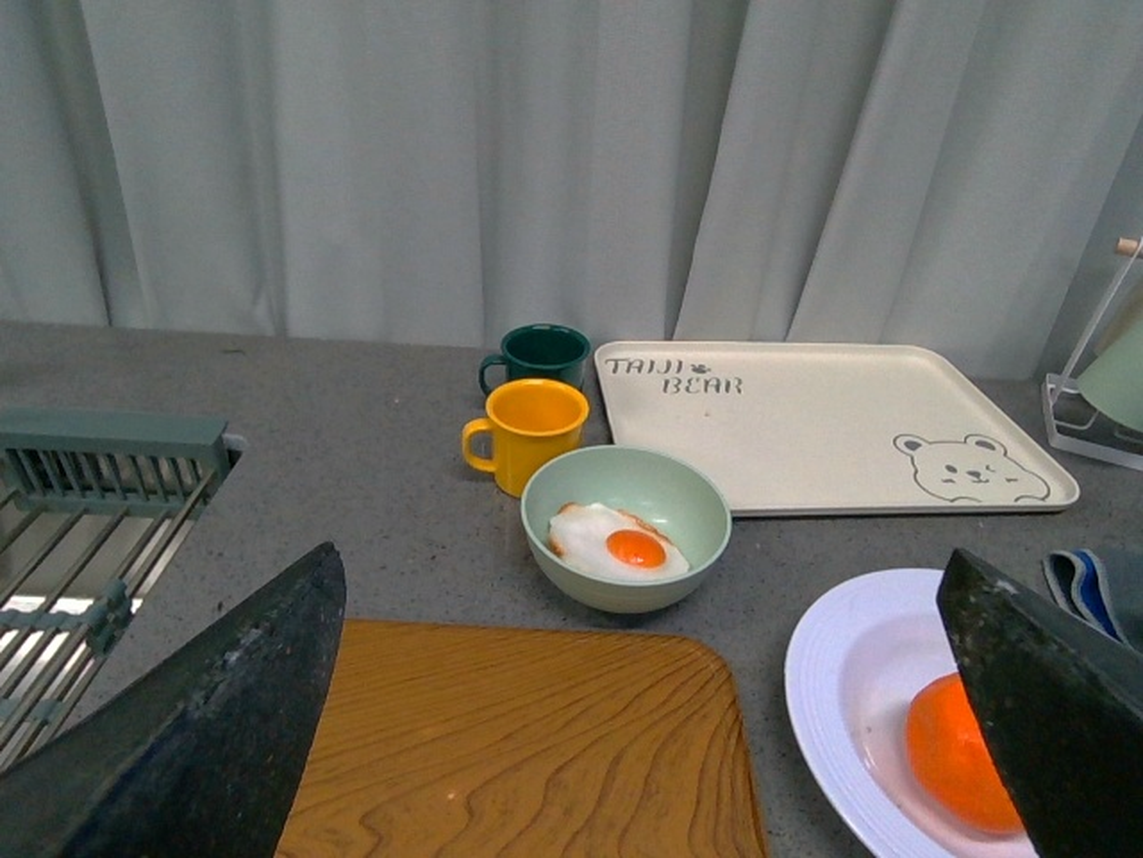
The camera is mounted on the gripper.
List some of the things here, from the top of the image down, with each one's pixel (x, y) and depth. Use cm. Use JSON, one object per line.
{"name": "gray curtain", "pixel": [959, 181], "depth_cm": 65.7}
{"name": "dark green mug", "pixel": [559, 353], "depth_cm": 62.8}
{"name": "yellow mug", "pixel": [531, 422], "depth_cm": 55.3}
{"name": "cream bear tray", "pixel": [783, 429], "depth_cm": 64.1}
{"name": "light green bowl", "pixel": [667, 492], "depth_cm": 50.2}
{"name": "gray dish rack", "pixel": [95, 506], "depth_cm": 59.9}
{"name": "fried egg", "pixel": [597, 538], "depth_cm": 46.9}
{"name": "dark blue cloth", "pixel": [1102, 587], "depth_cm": 47.3}
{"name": "white plate", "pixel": [856, 660], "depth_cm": 40.7}
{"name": "brown wooden board", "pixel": [431, 739], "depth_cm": 36.1}

